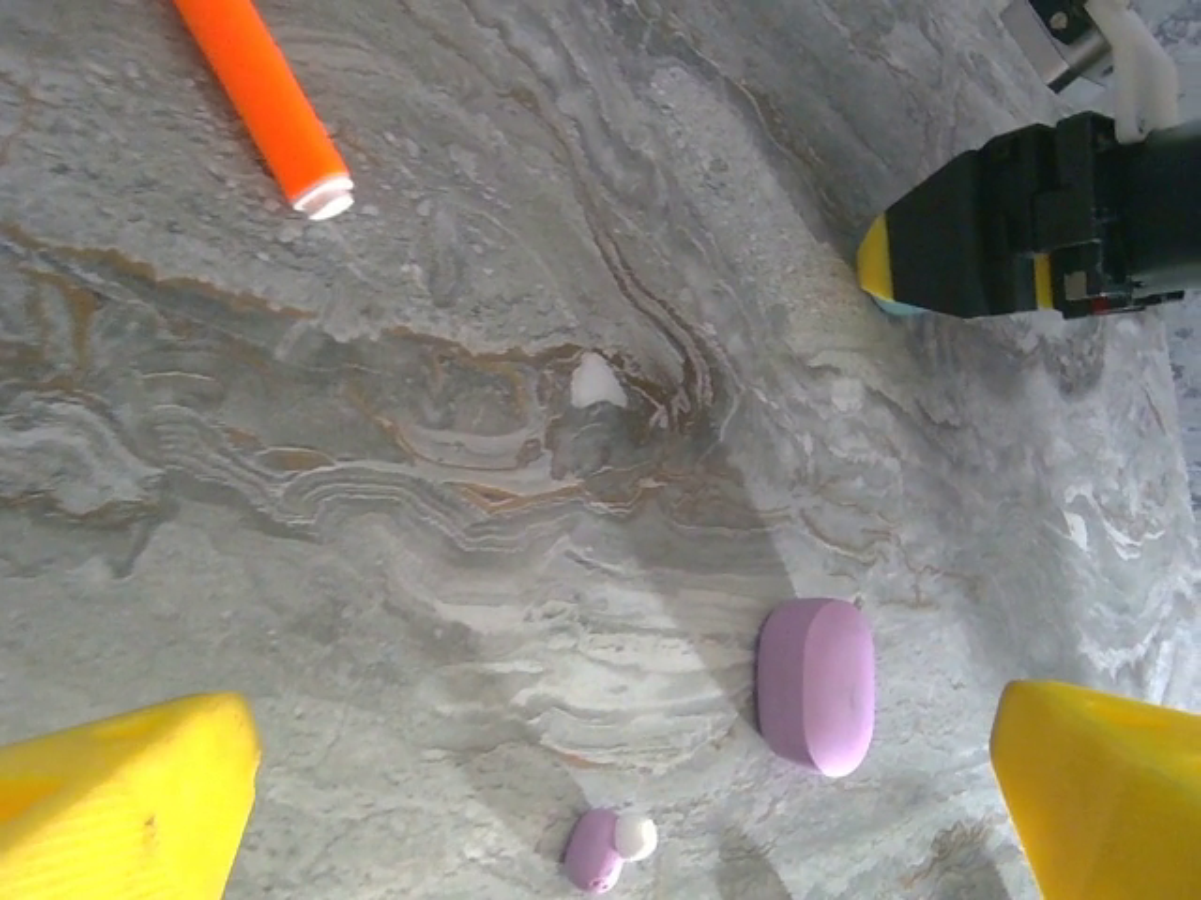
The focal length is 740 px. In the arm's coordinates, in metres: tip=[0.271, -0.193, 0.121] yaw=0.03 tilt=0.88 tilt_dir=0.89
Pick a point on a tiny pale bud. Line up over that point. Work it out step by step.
Tiny pale bud: at (595, 852)
Going straight down, the gripper lands at: (345, 658)
Gap right in the image ~ 0.069 m
Gap up in the image ~ -0.055 m
Image right, in the arm's axes = (cos(yaw), sin(yaw)) = (cos(0.03), sin(0.03)) = (1.000, 0.030)
Image up, in the arm's axes = (-sin(yaw), cos(yaw)) = (-0.030, 1.000)
Move = gap right * image right + gap up * image up = 0.069 * (1.000, 0.030) + (-0.055) * (-0.030, 1.000) = (0.071, -0.053) m
Goal = tip + move = (0.271, -0.193) + (0.071, -0.053) = (0.342, -0.246) m
Distance to move = sqrt(0.071**2 + (-0.053)**2) = 0.089 m
Lined up to begin with (within 0.02 m)? 0.089 >= 0.02, so no
